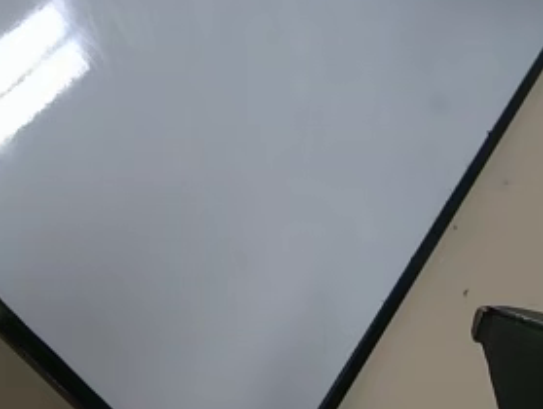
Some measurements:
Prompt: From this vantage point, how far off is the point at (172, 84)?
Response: 0.182 m

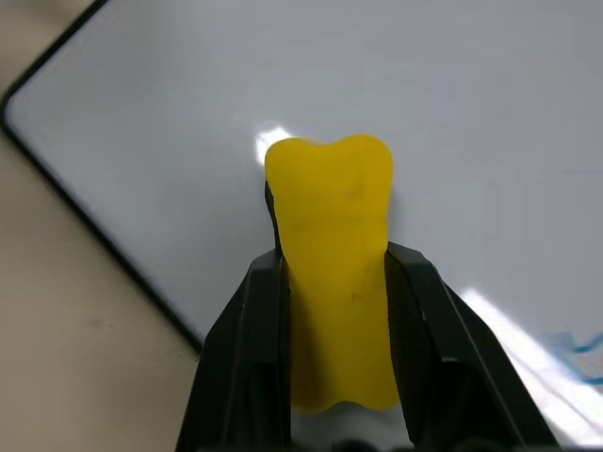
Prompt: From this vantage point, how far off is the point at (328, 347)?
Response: 0.089 m

